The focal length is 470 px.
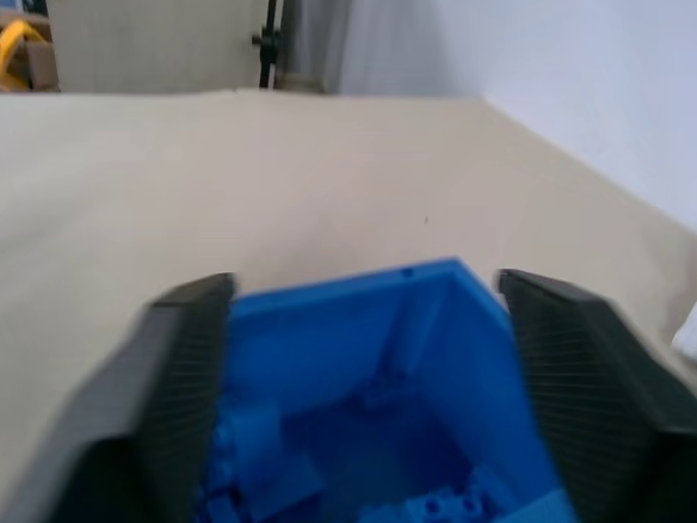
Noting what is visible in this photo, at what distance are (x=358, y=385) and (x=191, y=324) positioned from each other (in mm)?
189

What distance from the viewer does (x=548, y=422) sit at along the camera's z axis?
0.08 m

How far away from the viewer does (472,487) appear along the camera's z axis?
0.21 m

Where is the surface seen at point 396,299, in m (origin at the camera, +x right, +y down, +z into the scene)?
(0.023, 0.018, 0.223)

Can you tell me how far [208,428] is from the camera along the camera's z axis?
79 mm

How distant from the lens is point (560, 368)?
76 millimetres

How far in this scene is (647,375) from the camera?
0.06 meters

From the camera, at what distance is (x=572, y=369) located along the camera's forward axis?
7.3 cm

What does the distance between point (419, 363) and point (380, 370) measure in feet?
0.08

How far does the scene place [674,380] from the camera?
0.06 metres

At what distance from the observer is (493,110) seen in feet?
2.79

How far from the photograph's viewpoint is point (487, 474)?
218 millimetres

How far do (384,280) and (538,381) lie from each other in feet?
0.44

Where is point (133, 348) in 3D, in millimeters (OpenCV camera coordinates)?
(-31, 13, 68)

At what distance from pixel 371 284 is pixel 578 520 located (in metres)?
0.14

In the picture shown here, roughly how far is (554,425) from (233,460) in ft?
0.46

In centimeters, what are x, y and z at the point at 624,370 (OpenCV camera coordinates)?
(3.8, 1.5, 6.5)

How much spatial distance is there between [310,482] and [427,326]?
3.79 inches
